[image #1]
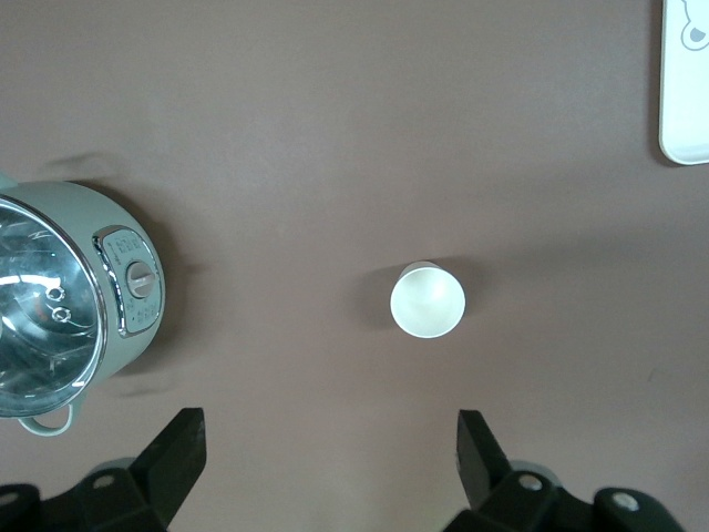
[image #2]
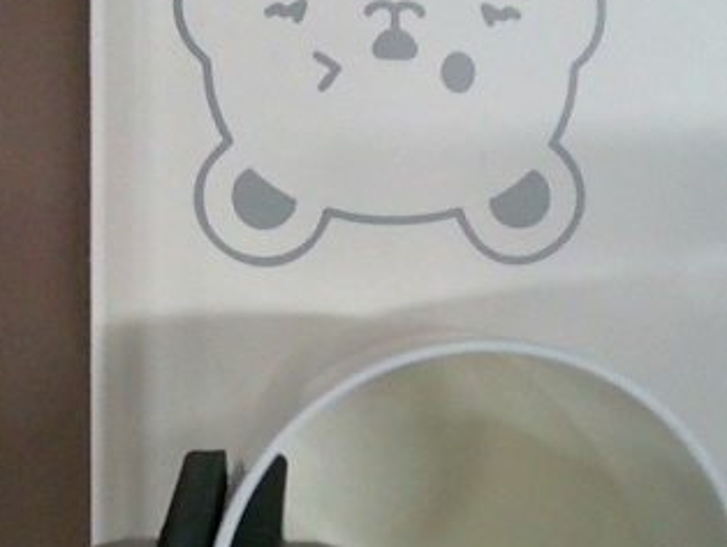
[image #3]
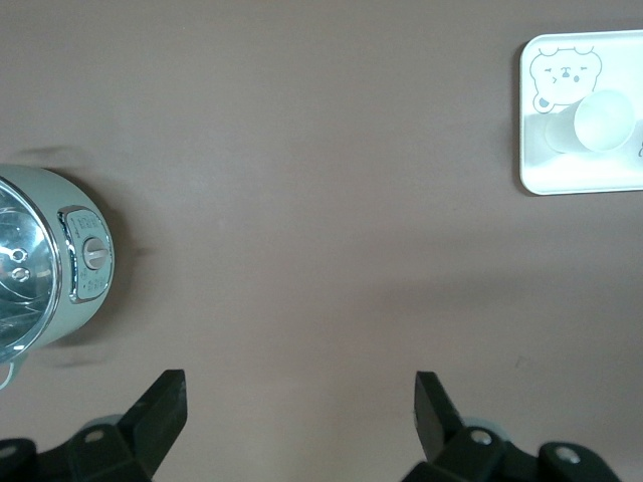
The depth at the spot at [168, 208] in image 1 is 0.53 meters.
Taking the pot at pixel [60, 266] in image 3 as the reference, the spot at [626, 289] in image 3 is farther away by 0.15 meters.
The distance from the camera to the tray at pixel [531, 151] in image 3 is 0.56 meters.
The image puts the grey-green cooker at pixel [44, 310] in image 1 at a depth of 0.51 meters.
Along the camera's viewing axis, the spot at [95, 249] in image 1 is 0.43 meters out.
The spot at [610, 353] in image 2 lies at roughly 0.23 meters from the camera.
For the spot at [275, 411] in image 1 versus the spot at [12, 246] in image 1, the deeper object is the spot at [275, 411] in image 1.
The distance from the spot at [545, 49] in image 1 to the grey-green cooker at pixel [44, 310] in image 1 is 0.65 meters.
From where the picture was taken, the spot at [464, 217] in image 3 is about 0.57 meters away.
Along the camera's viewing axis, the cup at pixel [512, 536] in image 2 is 0.20 meters out.
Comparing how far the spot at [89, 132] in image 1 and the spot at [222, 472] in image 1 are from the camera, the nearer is the spot at [89, 132] in image 1.
